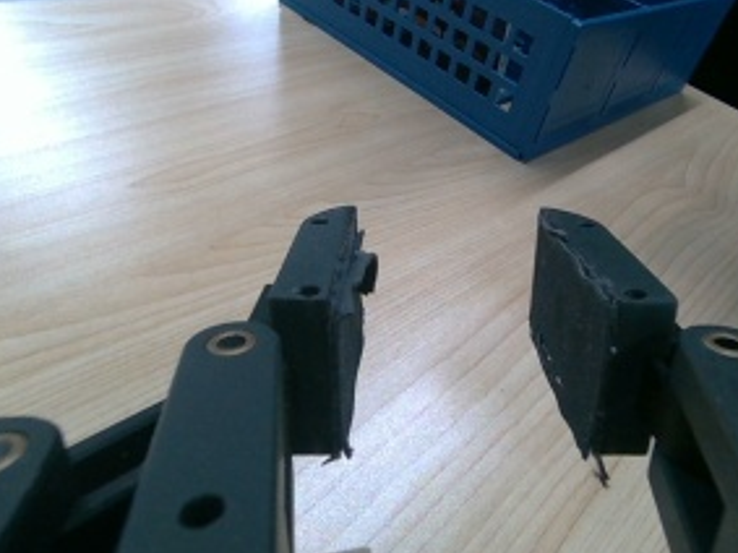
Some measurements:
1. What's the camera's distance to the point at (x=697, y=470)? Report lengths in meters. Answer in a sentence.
Along the camera's viewing axis, the point at (x=697, y=470) is 0.071 metres out.
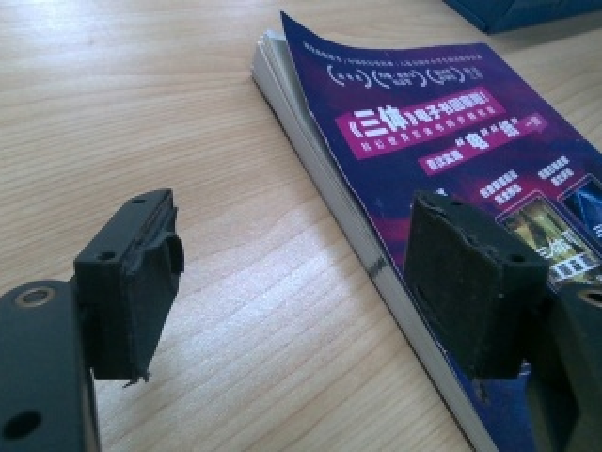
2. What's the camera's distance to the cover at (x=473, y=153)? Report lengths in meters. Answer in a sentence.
Along the camera's viewing axis, the cover at (x=473, y=153) is 0.221 metres out.
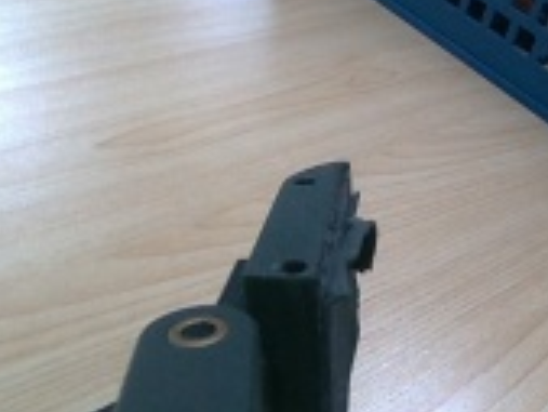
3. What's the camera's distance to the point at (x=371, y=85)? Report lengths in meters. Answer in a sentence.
Along the camera's viewing axis, the point at (x=371, y=85) is 0.348 metres out.
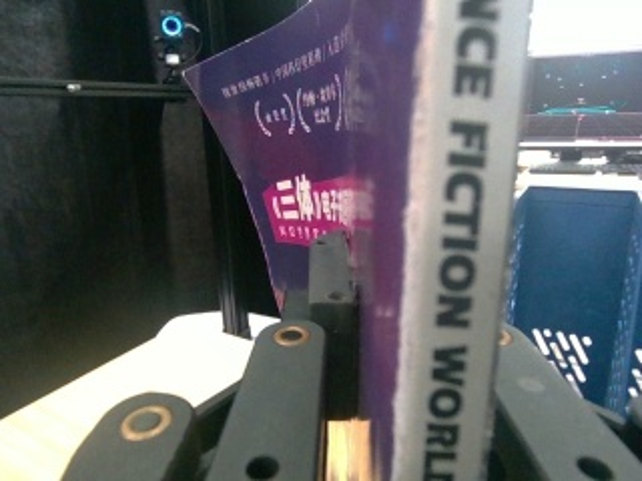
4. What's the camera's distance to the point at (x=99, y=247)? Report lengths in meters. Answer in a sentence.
Along the camera's viewing axis, the point at (x=99, y=247) is 1.355 metres out.
